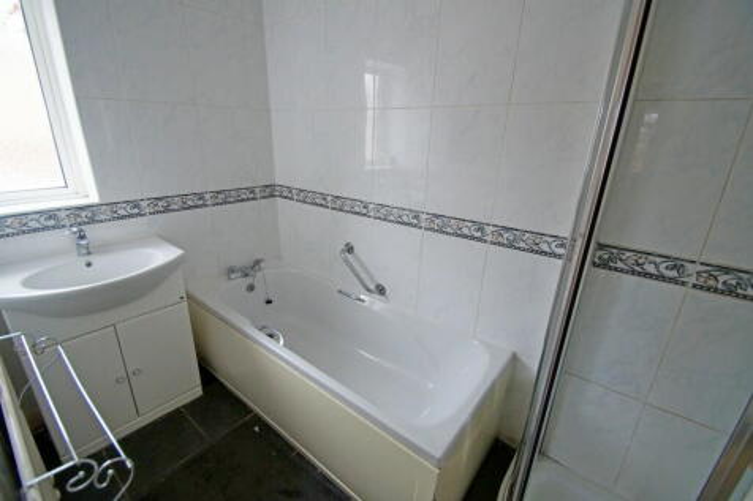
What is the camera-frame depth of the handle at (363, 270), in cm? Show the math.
Edges: (343, 244), (384, 297)
Physical size across the line of sight ≈ 38.3 cm
Apparent size = √((384 - 343)² + (297 - 244)²) = 67 px
Focal length ≈ 310 px
Depth = focal length · physical size / apparent size = 310 · 38.3 / 67 = 177.2 cm
